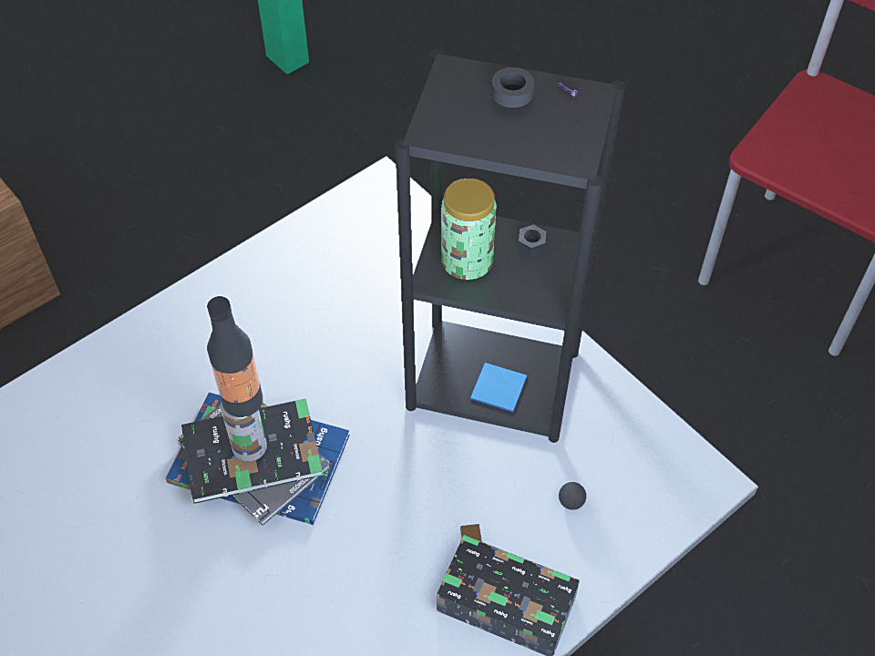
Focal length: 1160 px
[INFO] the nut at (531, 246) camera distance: 1.67 m.
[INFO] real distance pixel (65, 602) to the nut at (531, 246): 0.86 m.
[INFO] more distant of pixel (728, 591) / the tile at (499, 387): Pixel (728, 591).
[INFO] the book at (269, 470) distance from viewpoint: 1.79 m.
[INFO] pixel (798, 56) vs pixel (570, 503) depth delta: 1.87 m.
